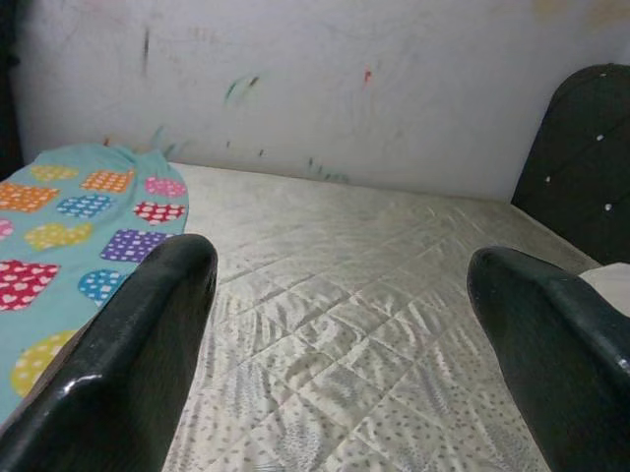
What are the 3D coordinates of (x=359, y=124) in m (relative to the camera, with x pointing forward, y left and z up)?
(1.359, -0.135, 0.374)

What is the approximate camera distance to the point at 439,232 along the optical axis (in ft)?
3.817

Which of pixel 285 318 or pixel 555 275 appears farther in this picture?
pixel 285 318

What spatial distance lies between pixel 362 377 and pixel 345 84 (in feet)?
3.263

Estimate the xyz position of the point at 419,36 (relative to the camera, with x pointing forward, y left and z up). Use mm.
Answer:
(1266, -316, 627)

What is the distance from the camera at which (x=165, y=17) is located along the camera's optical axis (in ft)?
3.776

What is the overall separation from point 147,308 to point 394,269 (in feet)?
2.856

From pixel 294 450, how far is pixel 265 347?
17.5 centimetres

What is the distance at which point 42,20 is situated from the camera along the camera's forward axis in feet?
3.643

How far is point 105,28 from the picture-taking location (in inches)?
44.85

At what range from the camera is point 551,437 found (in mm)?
71

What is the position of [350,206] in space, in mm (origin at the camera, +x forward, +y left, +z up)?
(1218, -94, 83)

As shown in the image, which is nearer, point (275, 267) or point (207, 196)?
point (275, 267)

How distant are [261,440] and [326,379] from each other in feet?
0.447

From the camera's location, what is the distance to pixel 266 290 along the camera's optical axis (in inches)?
29.47

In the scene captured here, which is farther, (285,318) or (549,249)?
(549,249)

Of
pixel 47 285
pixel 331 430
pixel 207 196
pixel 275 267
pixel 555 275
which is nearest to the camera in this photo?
pixel 555 275

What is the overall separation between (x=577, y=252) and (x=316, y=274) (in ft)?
2.861

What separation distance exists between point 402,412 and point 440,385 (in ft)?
0.305

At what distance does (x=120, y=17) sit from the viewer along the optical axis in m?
1.134

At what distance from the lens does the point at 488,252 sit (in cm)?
9.4

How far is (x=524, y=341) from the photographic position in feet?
0.256

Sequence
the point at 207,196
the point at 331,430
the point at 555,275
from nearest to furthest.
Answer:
1. the point at 555,275
2. the point at 331,430
3. the point at 207,196
